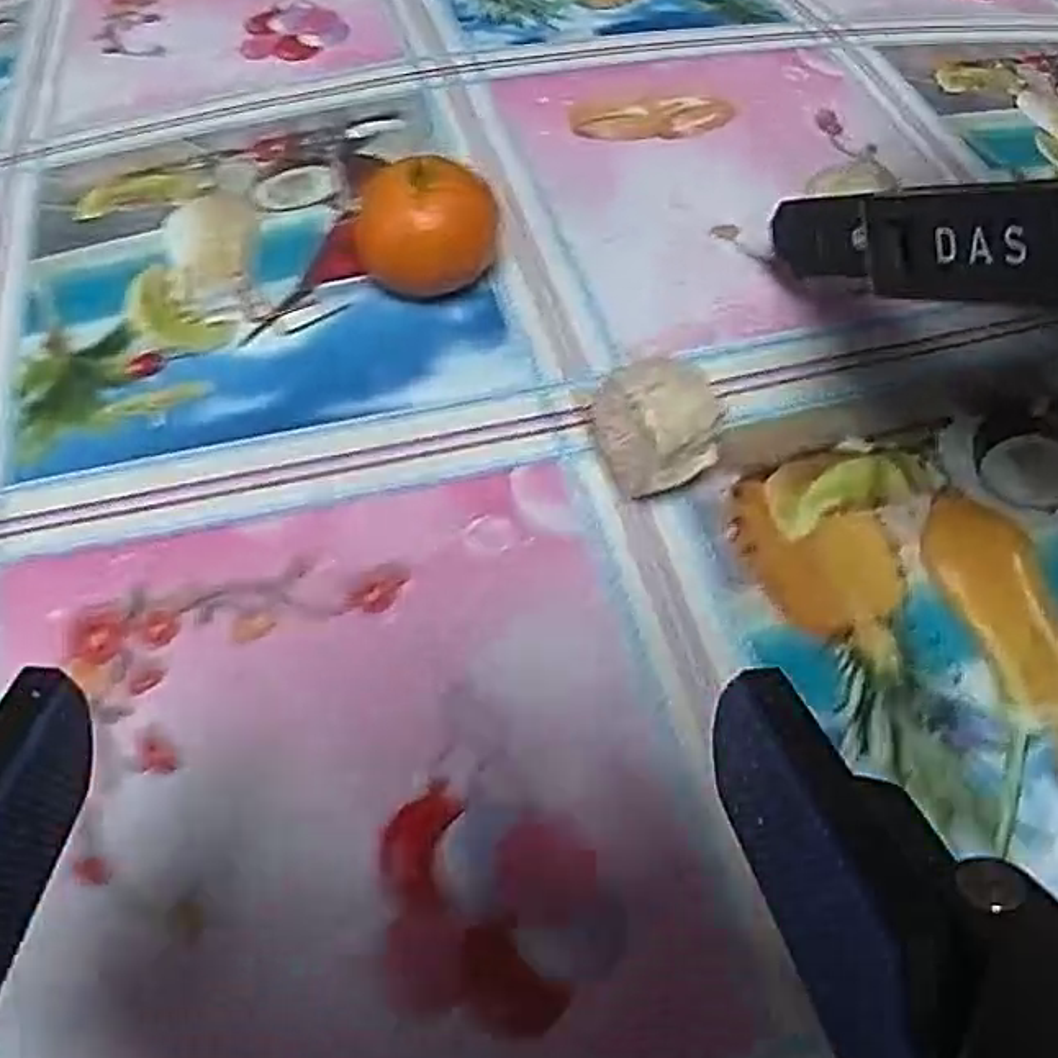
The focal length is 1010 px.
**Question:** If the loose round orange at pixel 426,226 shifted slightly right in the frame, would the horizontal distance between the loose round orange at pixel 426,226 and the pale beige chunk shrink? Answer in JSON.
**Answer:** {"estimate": "yes"}

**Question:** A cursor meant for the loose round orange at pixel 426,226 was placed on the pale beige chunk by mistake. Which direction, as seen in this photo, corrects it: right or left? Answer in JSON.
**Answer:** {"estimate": "left"}

